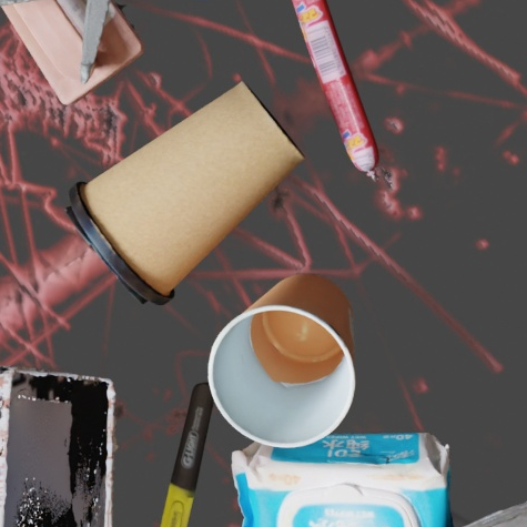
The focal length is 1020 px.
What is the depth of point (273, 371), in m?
0.56
